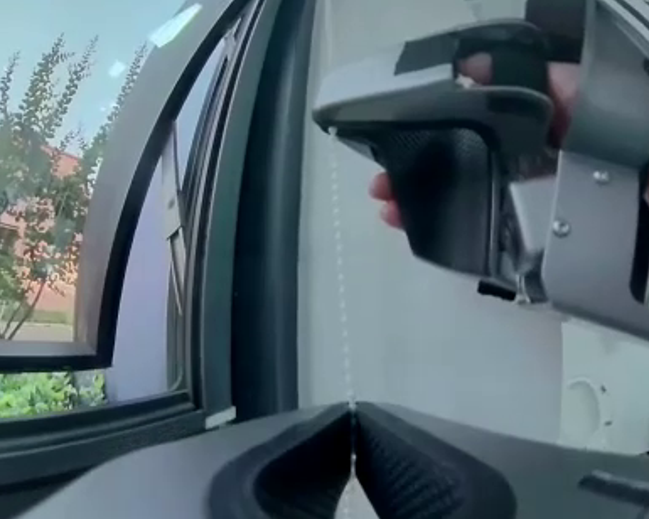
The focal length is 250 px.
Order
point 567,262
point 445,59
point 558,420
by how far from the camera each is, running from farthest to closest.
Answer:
point 558,420
point 445,59
point 567,262

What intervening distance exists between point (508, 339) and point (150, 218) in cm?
42.4

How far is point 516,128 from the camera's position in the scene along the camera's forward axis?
9.8 centimetres

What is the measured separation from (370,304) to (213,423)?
16.5 centimetres

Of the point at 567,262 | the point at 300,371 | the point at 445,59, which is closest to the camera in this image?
the point at 567,262

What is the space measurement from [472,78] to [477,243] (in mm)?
81

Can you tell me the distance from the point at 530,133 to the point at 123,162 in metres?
0.42

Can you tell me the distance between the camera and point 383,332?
20.4 centimetres

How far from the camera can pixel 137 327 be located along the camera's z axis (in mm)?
297

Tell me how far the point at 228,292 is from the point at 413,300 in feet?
0.52

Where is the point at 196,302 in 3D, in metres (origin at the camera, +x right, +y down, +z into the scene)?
(-0.105, 0.034, 0.196)

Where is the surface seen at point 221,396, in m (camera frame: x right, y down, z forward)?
(-0.087, 0.111, 0.186)

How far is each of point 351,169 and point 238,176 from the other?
4.39 inches

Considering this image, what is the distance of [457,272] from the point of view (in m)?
0.12

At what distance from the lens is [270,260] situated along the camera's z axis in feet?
0.75

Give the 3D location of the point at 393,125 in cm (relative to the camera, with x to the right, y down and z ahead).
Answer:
(3.4, -6.9, 12.0)

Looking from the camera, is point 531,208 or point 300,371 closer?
point 531,208

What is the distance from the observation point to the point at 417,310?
19.6cm

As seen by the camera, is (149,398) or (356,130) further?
(149,398)

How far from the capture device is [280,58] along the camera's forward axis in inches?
11.48

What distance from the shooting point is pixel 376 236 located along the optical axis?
0.23 metres

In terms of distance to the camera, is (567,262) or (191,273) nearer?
(567,262)

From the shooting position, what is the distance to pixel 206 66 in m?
0.36
